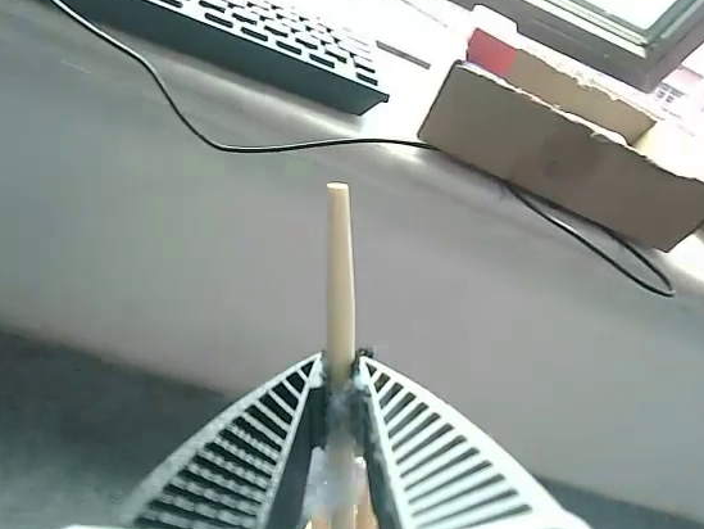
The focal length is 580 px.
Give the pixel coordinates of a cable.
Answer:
[221,148]

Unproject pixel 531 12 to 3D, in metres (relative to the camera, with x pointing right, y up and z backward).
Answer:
(0.201, 0.282, -0.654)

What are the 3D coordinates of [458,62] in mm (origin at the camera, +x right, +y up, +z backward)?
(58, 110, -317)

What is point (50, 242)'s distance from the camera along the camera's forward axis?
427 millimetres

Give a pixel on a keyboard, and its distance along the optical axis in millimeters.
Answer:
[227, 22], 326 millimeters

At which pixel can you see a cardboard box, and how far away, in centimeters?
[562, 149], 33.5 centimeters

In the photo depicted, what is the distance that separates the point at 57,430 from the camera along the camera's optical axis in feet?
1.428

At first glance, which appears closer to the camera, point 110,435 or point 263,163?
point 263,163

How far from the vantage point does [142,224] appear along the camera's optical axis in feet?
1.357

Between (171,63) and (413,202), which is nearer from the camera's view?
(171,63)

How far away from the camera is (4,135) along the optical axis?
0.382 meters

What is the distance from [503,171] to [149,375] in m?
0.338

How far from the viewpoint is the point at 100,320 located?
18.34 inches

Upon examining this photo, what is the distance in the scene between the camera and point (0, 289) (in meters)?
0.454

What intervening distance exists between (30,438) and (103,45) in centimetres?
28.2

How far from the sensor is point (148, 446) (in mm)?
449

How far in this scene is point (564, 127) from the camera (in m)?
0.326

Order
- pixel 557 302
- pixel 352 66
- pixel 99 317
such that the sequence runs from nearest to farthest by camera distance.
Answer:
pixel 352 66, pixel 557 302, pixel 99 317

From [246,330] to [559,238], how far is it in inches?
9.72

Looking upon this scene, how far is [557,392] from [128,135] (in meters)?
0.382
